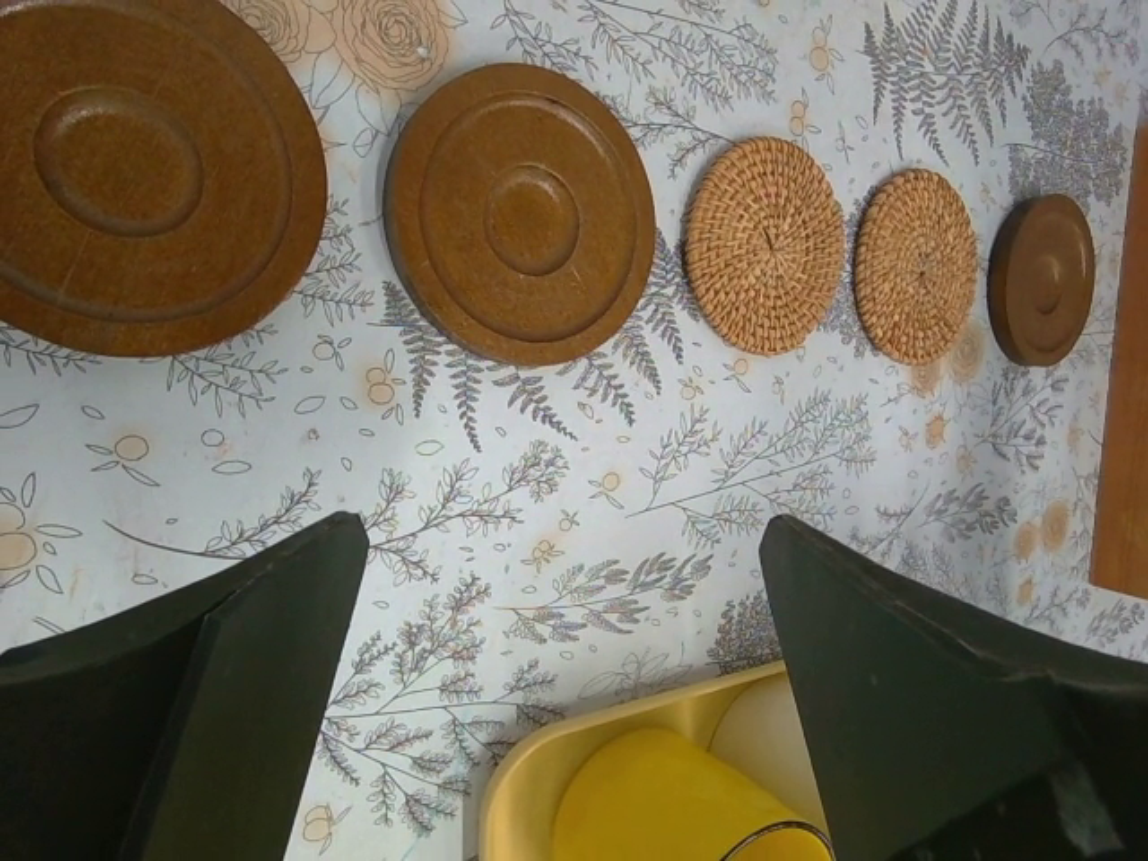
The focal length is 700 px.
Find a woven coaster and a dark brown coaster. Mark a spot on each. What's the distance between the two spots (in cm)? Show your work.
Woven coaster: at (766, 225), depth ≈ 32.3 cm
Dark brown coaster: at (1043, 268), depth ≈ 44.2 cm
Difference across the image ≈ 21.1 cm
Depth difference = 44.2 − 32.3 = 11.9 cm
Total distance = √(difference across the image² + depth difference²) = √(21.1² + 11.9²) = 24.2 cm
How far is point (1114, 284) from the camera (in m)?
0.513
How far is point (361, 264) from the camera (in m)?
0.239
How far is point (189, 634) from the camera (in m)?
0.084
